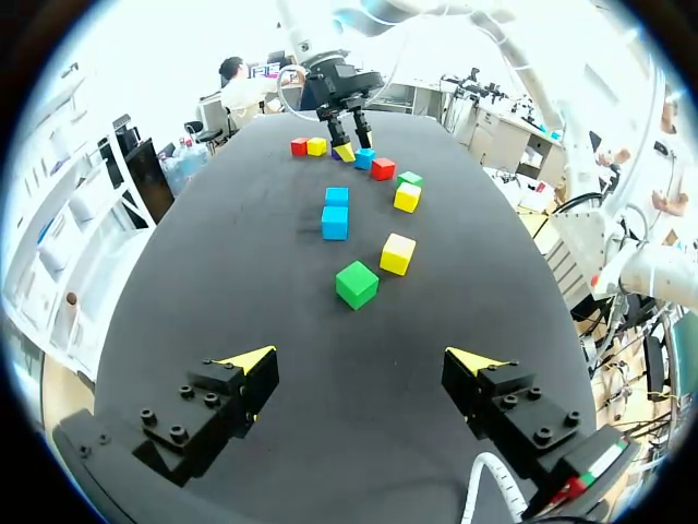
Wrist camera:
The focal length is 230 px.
Q1. Looking from the camera, how much further away is the point at [472, 126] than the point at [532, 381], in cm?
A1. I'd say 175.4 cm.

Q2. Looking from the camera, how much further away is the point at [273, 153] than the point at [382, 347], in cm?
A2. I'd say 24.3 cm.

Q3. Looking from the camera, how much further away is the point at [431, 99] than the point at [255, 211], in cm?
A3. I'd say 186.2 cm.

Q4. Using depth, how far is the point at [382, 347] from the point at [532, 381], in cm?
A4. About 15.7 cm.

Q5. For this image, determine the depth of the point at [167, 234]. Measure in cm.
A5. Roughly 28.3 cm from the viewpoint.

Q6. Could you tell me how far apart the point at [167, 234] and the point at [255, 211] really are, in cm?
A6. Around 17.1 cm.

